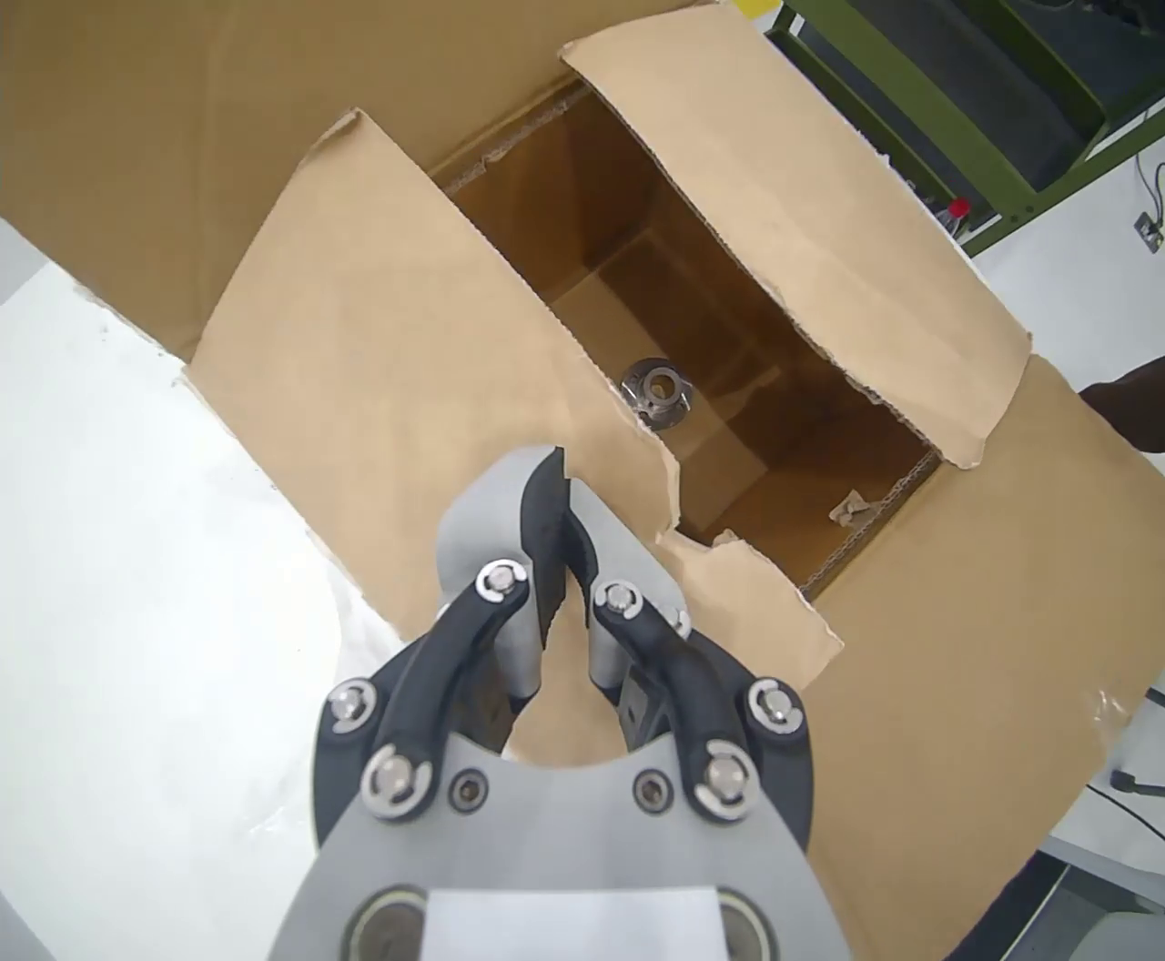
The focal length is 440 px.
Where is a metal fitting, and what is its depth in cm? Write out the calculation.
Location: (658, 394)
Endpoints: (631, 366), (682, 420)
Size in pixels = sqrt((682 - 631)^2 + (420 - 366)^2) = 74 px
Physical size: about 5.8 cm
Distance from the camera = focal length * physical size / size in pixels = 440 * 5.8 / 74 = 34.5 cm
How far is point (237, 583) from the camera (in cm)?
30.6
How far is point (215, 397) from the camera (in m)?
0.164
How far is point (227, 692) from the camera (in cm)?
29.9
